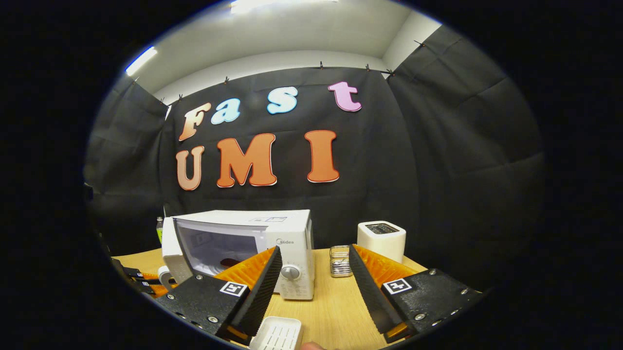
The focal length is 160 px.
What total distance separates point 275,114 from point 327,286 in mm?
900

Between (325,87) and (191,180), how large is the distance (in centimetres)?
104.8

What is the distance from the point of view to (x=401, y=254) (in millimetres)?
361

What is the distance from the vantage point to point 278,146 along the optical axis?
748 millimetres

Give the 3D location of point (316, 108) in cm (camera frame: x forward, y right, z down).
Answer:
(77.6, 1.8, -44.0)

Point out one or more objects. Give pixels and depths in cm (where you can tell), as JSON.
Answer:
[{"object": "white microwave", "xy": [273, 233], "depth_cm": 26.8}, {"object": "small glass holder", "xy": [341, 259]}, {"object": "empty white tray", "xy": [278, 335]}, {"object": "wooden table", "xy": [336, 306]}, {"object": "white toaster", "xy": [380, 238], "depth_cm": 37.6}]

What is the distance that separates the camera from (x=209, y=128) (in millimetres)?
762

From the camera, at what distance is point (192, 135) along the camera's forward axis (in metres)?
0.755

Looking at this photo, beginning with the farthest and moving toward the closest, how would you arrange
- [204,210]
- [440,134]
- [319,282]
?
1. [204,210]
2. [440,134]
3. [319,282]

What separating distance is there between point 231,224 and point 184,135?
957 millimetres

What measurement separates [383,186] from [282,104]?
2.467ft

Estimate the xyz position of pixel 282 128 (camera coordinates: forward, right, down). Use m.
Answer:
(0.759, -0.160, -0.298)

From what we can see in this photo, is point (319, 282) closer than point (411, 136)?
Yes

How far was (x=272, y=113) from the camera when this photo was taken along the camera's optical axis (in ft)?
2.533

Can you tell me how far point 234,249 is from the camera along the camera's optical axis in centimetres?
49.7

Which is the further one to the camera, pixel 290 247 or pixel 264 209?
pixel 264 209

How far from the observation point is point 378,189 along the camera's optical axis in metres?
0.725

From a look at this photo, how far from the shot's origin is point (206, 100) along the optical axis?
0.795m
